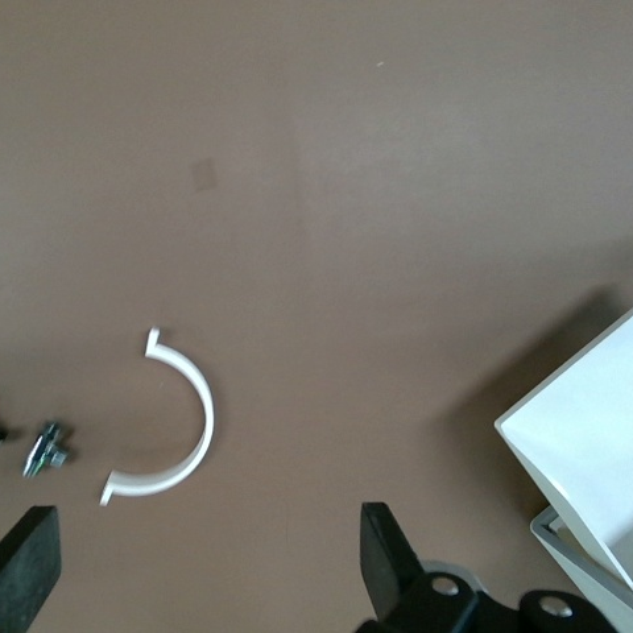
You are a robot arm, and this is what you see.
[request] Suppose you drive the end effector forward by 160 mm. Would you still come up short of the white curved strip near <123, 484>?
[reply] Yep.
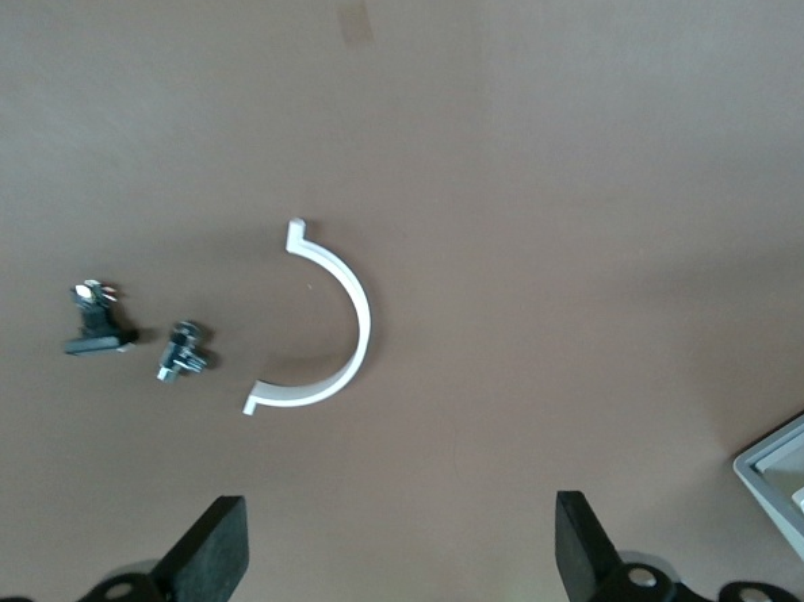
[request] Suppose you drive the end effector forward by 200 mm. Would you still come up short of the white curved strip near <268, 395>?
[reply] Yep.
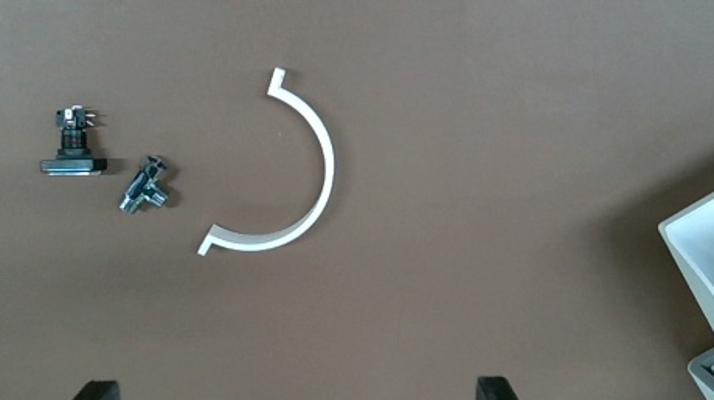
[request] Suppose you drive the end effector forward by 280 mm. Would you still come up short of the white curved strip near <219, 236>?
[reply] Yep.
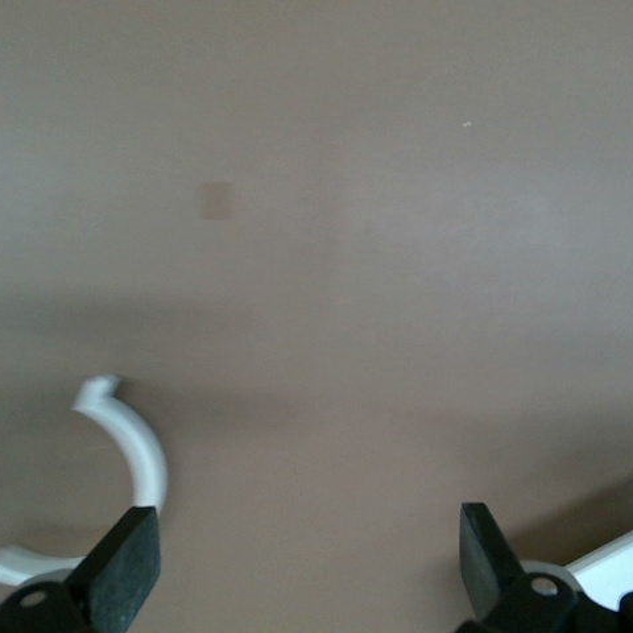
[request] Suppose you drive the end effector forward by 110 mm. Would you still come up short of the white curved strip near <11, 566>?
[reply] Yep.
